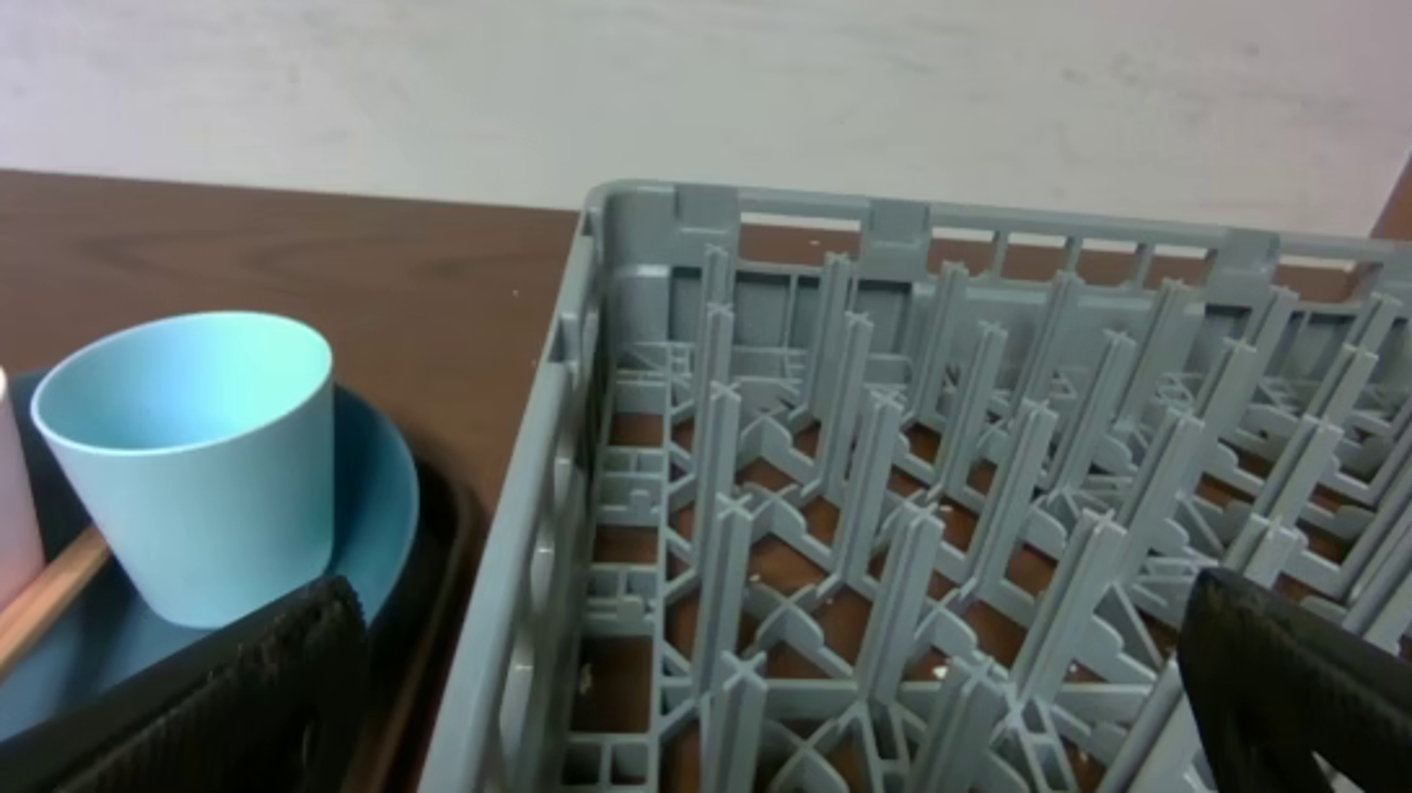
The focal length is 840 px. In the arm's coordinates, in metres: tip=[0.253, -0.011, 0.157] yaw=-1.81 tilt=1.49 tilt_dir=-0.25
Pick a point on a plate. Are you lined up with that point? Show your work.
Plate: at (107, 638)
Spot straight below the gripper: below the image
Error right in the image ≈ -0.193 m
Error up in the image ≈ 0.118 m
Image right, in the arm's axes = (cos(yaw), sin(yaw)) = (cos(-1.81), sin(-1.81)) = (-0.237, -0.972)
Image up, in the arm's axes = (-sin(yaw), cos(yaw)) = (0.972, -0.237)
Move = error right × image right + error up × image up = -0.193 × (-0.237, -0.972) + 0.118 × (0.972, -0.237) = (0.160, 0.160) m
Goal = tip + move = (0.253, -0.011) + (0.160, 0.160) = (0.413, 0.149) m
Distance to move = √(0.160² + 0.160²) = 0.226 m
Lined up (within 0.02 m)? 0.226 ≥ 0.02, so no
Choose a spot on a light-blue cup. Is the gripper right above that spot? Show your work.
Light-blue cup: at (182, 415)
Spot straight below the gripper: below the image
Error right in the image ≈ -0.183 m
Error up in the image ≈ 0.164 m
Image right, in the arm's axes = (cos(yaw), sin(yaw)) = (cos(-1.81), sin(-1.81)) = (-0.237, -0.972)
Image up, in the arm's axes = (-sin(yaw), cos(yaw)) = (0.972, -0.237)
Move = error right × image right + error up × image up = -0.183 × (-0.237, -0.972) + 0.164 × (0.972, -0.237) = (0.203, 0.139) m
Goal = tip + move = (0.253, -0.011) + (0.203, 0.139) = (0.456, 0.128) m
Distance to move = √(0.203² + 0.139²) = 0.246 m
Lined up (within 0.02 m)? 0.246 ≥ 0.02, so no
